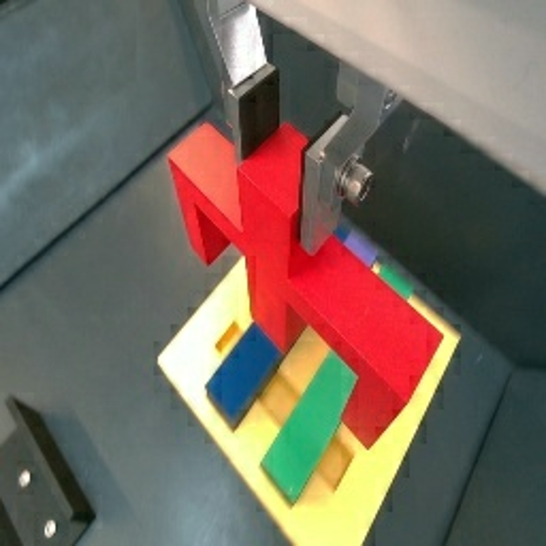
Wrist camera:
What's the depth to the point at 94,448?
A. 36 centimeters
B. 128 centimeters
C. 68 centimeters
D. 239 centimeters
A. 36 centimeters

At what distance from the camera does the point at 387,434 appear?
A. 132 centimeters
B. 32 centimeters
C. 65 centimeters
B. 32 centimeters

Need depth of the point at 201,205 from the camera.
A. 36 centimeters
B. 20 centimeters
B. 20 centimeters

Does the point at 295,380 appear closer to the camera than the point at 325,180 in this picture?
A. No
B. Yes
A. No

How far does the point at 461,463 lie from the point of view of this shot?
A. 36 centimeters
B. 12 centimeters
C. 18 centimeters
D. 25 centimeters
A. 36 centimeters

Check: the point at 116,79 nearer than 20 centimeters to camera?
A. Yes
B. No
B. No

